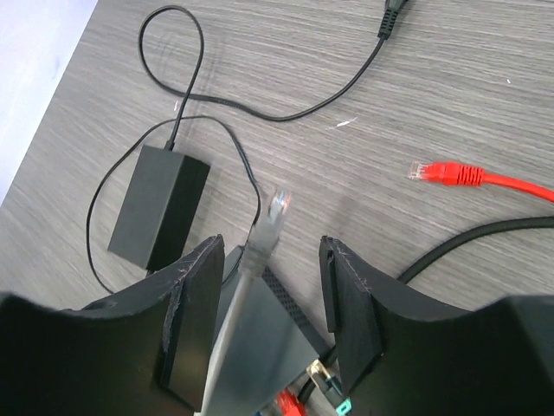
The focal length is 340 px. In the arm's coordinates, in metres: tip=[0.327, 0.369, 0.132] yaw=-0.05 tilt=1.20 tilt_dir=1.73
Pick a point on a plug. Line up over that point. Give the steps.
Plug: at (277, 206)
Where the gripper would land: (344, 270)
Gap right in the image ≈ 0.000 m
Gap up in the image ≈ 0.020 m
Image right, in the arm's axes = (cos(yaw), sin(yaw)) = (cos(-0.05), sin(-0.05)) = (0.999, -0.050)
Image up, in the arm's axes = (-sin(yaw), cos(yaw)) = (0.050, 0.999)
Move = gap right · image right + gap up · image up = 0.000 · (0.999, -0.050) + 0.020 · (0.050, 0.999) = (0.001, 0.020) m
New position = tip + move = (0.327, 0.369) + (0.001, 0.020) = (0.328, 0.389) m
Distance to move = √(0.001² + 0.020²) = 0.02002 m
Lined up already (within 0.02 m)? 0.02002 ≥ 0.02, so no
